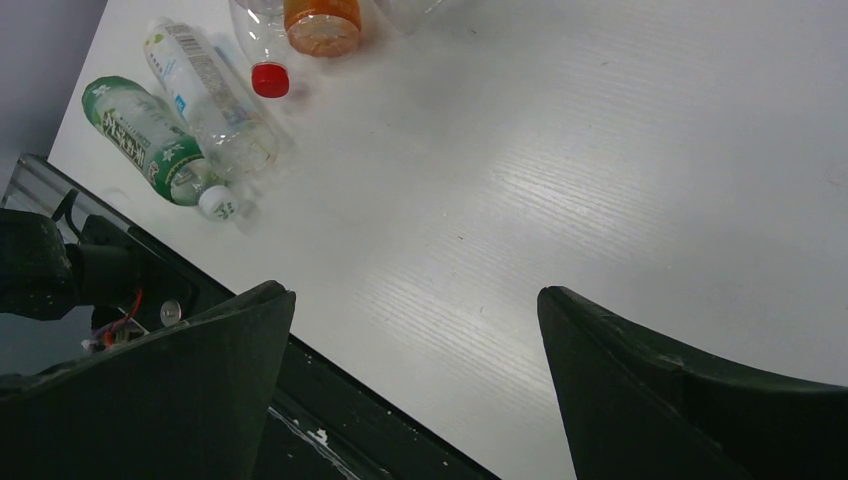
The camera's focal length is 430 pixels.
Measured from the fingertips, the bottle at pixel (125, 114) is 42 centimeters away.
